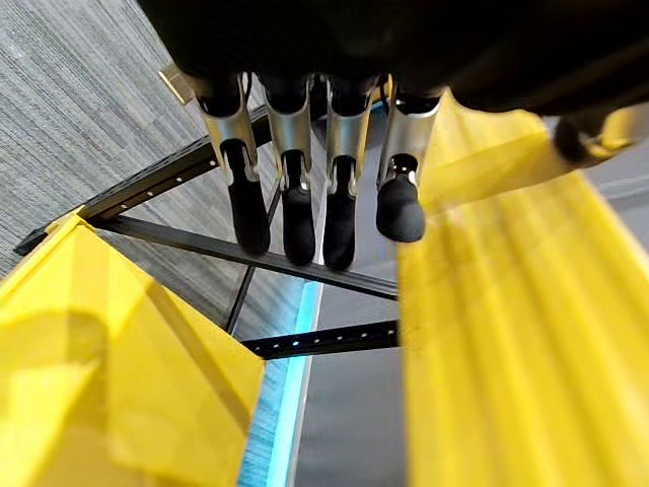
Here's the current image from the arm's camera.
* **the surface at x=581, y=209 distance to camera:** 13.4 cm.
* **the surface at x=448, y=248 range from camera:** 15.6 cm.
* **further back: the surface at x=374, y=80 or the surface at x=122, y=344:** The surface at x=122, y=344.
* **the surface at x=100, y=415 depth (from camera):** 36.4 cm.
